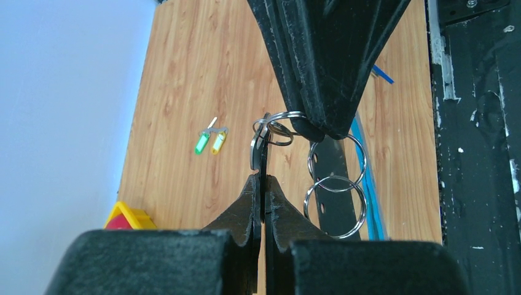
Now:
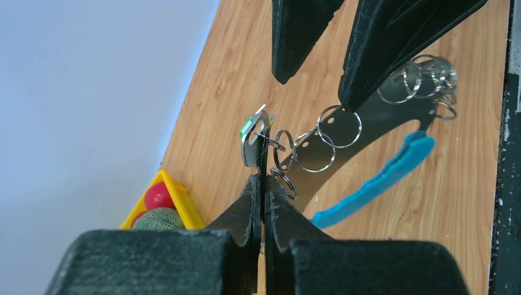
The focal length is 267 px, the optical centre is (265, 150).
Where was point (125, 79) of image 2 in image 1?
[61, 110]
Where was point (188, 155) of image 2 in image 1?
[146, 180]
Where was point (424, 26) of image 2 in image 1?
moved
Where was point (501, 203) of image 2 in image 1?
[443, 185]
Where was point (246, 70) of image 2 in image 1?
[192, 83]
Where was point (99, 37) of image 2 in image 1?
[20, 68]
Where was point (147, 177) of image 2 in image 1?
[105, 210]
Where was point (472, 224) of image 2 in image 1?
[423, 209]
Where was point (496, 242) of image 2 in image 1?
[444, 222]
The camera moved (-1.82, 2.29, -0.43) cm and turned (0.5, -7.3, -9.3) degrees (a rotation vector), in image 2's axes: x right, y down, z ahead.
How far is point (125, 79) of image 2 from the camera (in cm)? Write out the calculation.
In image 1: (61, 110)
Lens distortion: small
Without the rotation = (61, 110) rotated by (-0.5, 7.3, 9.3) degrees = (118, 88)
Disparity in y = 88 - 79 = 9 px, too small to triangulate
Estimated depth ~ 67.6 cm
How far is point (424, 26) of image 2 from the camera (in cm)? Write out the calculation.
In image 1: it moved, so can't triangulate
Estimated depth ~ 11.6 cm
